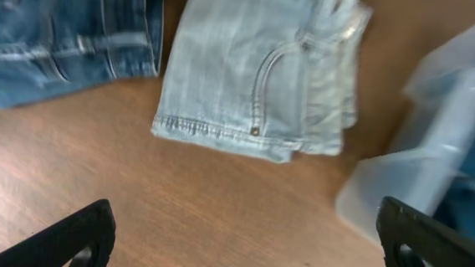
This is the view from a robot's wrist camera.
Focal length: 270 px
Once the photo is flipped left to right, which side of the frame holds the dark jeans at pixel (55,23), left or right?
right
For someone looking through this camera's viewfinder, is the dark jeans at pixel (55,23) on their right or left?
left
